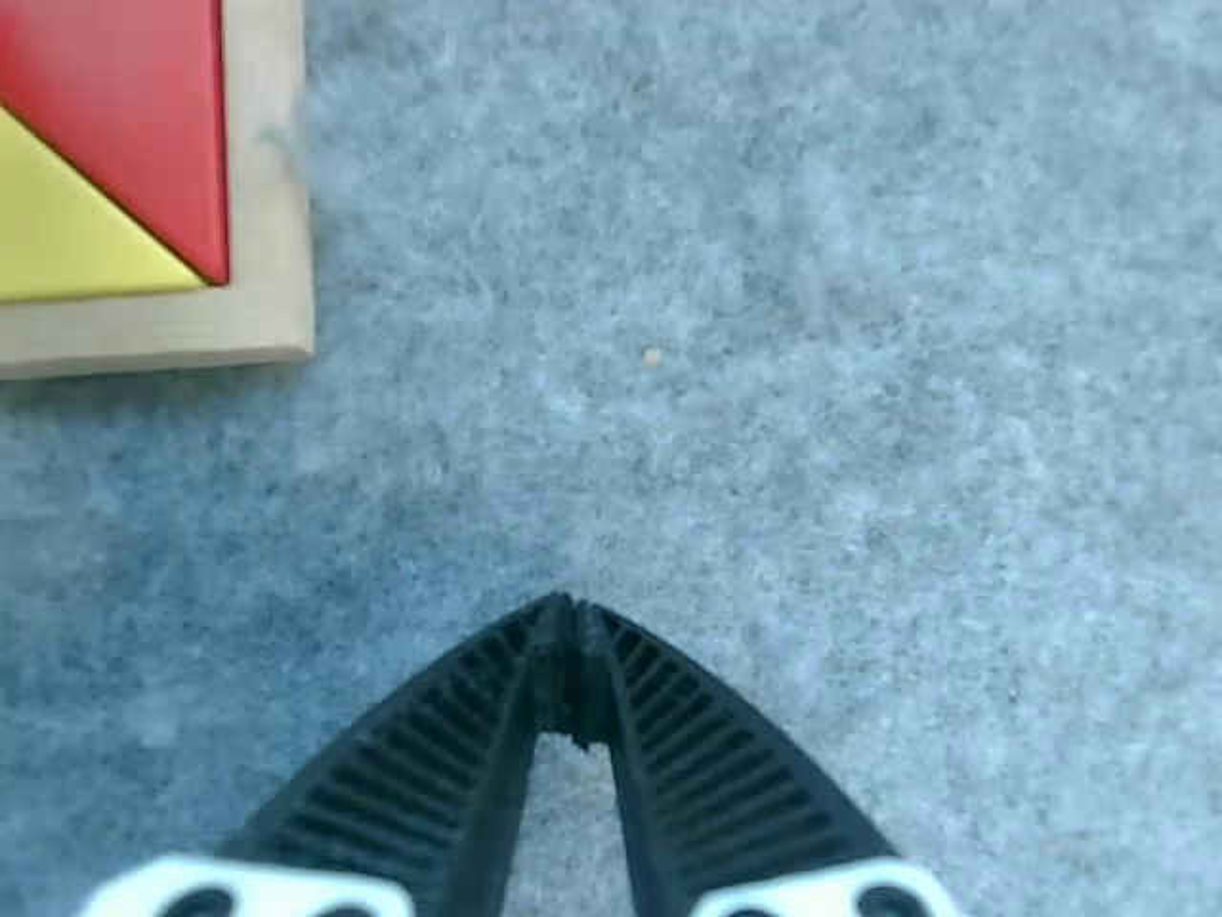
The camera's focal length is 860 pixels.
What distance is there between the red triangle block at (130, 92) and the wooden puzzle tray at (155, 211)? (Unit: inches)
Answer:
In the real scene, the red triangle block at (130, 92) and the wooden puzzle tray at (155, 211) are separated by 0.8 inches, point to point.
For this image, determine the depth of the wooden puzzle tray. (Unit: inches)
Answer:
The wooden puzzle tray appears at a camera distance of 5.0 inches.
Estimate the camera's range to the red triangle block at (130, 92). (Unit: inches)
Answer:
The red triangle block at (130, 92) lies at roughly 5.1 inches from the camera.
